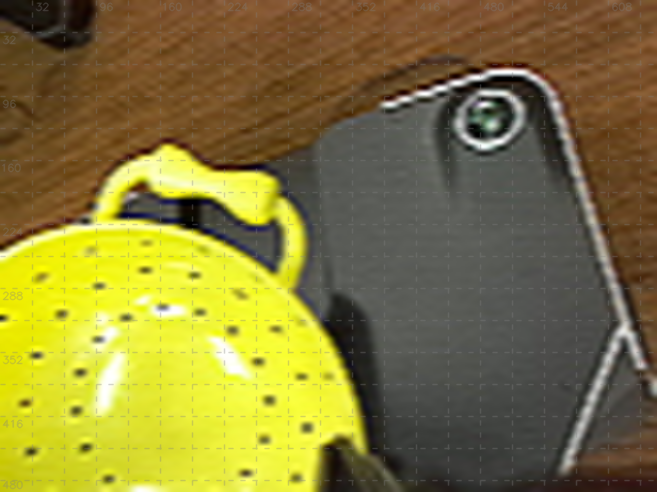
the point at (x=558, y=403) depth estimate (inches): 14.6
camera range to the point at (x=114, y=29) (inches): 38.8
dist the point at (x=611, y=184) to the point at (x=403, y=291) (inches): 13.8
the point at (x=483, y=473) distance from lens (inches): 15.3
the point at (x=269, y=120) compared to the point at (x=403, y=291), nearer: point at (x=403, y=291)
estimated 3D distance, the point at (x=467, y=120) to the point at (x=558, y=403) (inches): 9.7
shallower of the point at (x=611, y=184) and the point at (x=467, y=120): point at (x=467, y=120)
